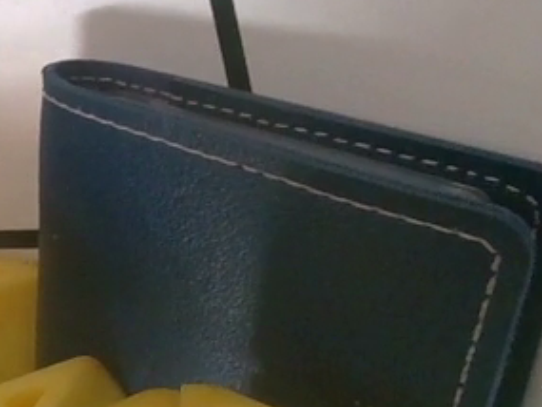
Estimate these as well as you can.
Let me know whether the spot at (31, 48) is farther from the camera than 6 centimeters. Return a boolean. True
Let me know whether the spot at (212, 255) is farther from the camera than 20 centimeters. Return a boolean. False
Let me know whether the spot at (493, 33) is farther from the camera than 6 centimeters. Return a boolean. True
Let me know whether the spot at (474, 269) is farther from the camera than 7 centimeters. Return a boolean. True
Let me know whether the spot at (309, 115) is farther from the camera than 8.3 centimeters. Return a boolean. True
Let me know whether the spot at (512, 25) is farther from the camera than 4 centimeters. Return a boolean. True
